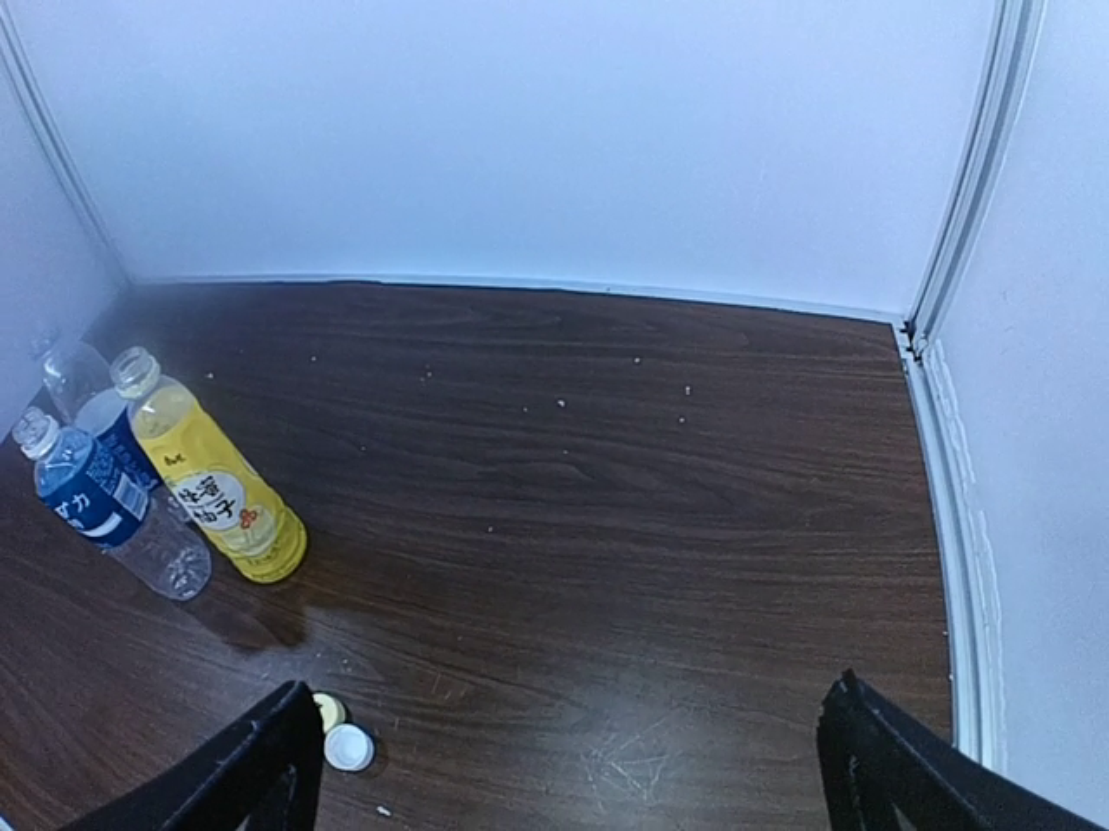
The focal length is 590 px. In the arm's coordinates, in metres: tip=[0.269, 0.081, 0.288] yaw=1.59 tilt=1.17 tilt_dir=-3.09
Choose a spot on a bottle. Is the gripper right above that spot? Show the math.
Bottle: at (236, 509)
Going straight down, the gripper lands at: (612, 818)
Error right in the image ≈ -0.242 m
Error up in the image ≈ 0.173 m
Image right, in the arm's axes = (cos(yaw), sin(yaw)) = (cos(1.59), sin(1.59)) = (-0.019, 1.000)
Image up, in the arm's axes = (-sin(yaw), cos(yaw)) = (-1.000, -0.019)
Move = error right × image right + error up × image up = -0.242 × (-0.019, 1.000) + 0.173 × (-1.000, -0.019) = (-0.168, -0.245) m
Target = tip + move = (0.269, 0.081) + (-0.168, -0.245) = (0.101, -0.164) m
Length of the move = √((-0.168)² + (-0.245)²) = 0.297 m
Lined up (within 0.02 m)? 0.297 ≥ 0.02, so no
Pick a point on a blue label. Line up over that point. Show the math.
Blue label: at (101, 502)
Going straight down, the gripper lands at: (612, 818)
Error right in the image ≈ -0.327 m
Error up in the image ≈ 0.145 m
Image right, in the arm's axes = (cos(yaw), sin(yaw)) = (cos(1.59), sin(1.59)) = (-0.019, 1.000)
Image up, in the arm's axes = (-sin(yaw), cos(yaw)) = (-1.000, -0.019)
Move = error right × image right + error up × image up = -0.327 × (-0.019, 1.000) + 0.145 × (-1.000, -0.019) = (-0.139, -0.330) m
Target = tip + move = (0.269, 0.081) + (-0.139, -0.330) = (0.130, -0.249) m
Length of the move = √((-0.139)² + (-0.330)²) = 0.358 m
Lined up before the move (within 0.02 m)? 0.358 ≥ 0.02, so no
